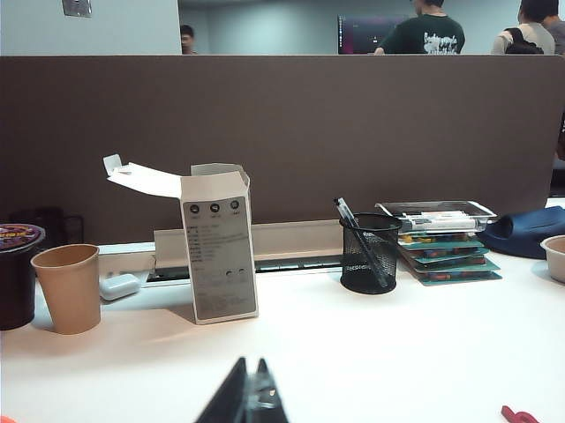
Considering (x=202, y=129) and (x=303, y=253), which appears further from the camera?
(x=303, y=253)

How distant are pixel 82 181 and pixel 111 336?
31.8 cm

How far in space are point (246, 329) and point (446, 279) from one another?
31.6cm

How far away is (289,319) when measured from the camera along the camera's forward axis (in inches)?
20.11

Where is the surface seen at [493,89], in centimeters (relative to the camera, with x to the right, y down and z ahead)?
(36.8, -22.4, 73.1)

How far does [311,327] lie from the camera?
0.491 m

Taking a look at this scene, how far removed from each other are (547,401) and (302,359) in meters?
0.231

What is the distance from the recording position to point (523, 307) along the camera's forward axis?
1.726 feet

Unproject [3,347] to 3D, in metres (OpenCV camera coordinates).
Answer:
(-0.331, 0.157, 0.463)

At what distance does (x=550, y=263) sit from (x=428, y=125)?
0.304 meters

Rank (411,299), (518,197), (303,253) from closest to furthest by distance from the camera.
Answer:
(411,299) < (303,253) < (518,197)

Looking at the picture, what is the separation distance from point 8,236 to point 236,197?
0.937 ft

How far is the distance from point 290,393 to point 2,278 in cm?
36.0

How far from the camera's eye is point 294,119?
0.702 m

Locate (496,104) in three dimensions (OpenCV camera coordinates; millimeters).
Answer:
(380, -200, 742)

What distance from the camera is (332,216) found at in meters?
0.768

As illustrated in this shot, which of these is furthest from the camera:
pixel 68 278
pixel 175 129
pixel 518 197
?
pixel 518 197

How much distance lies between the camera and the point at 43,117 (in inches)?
25.53

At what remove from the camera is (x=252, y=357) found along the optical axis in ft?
1.432

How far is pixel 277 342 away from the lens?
18.16 inches

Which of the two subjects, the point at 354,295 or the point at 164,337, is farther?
the point at 354,295

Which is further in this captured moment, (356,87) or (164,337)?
(356,87)

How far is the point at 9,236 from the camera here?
49.1 cm
